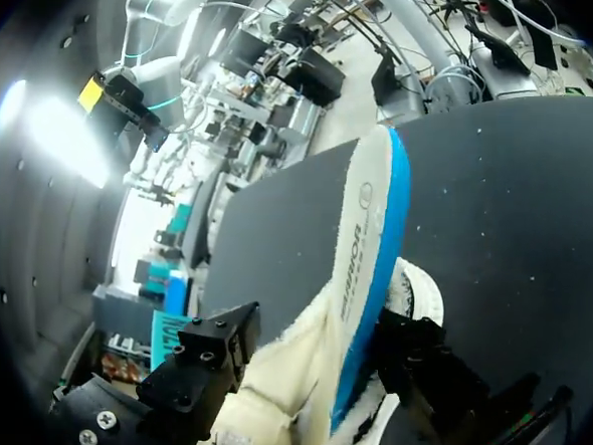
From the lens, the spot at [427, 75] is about eighty-four centimetres away.
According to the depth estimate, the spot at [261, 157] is two hundred ninety-nine centimetres from the camera.
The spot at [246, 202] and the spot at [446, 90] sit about ninety-three centimetres from each other.
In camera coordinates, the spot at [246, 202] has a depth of fifty centimetres.
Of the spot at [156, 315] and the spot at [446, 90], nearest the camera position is the spot at [156, 315].
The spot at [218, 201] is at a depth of one hundred twenty-three centimetres.
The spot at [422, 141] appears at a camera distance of sixteen centimetres.
